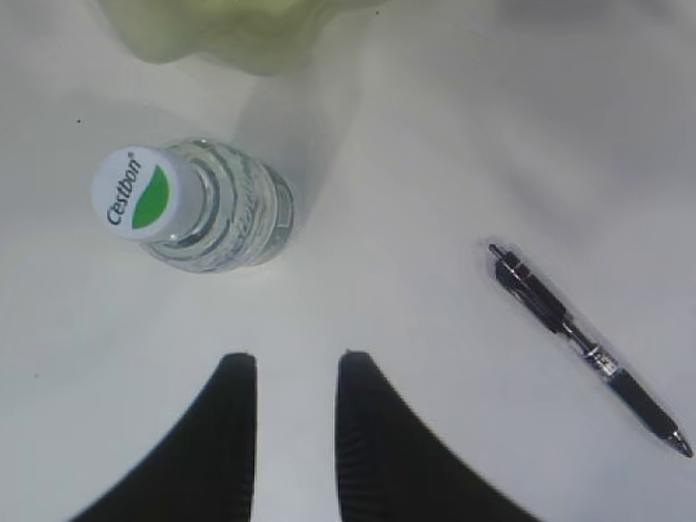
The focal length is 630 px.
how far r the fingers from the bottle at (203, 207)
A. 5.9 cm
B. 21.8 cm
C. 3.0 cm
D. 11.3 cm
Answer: D
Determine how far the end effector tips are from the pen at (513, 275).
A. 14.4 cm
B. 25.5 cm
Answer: B
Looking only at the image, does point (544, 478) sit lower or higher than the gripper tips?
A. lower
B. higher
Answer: A
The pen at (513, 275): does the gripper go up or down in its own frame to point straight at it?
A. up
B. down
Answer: B
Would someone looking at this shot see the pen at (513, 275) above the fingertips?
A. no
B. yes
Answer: B
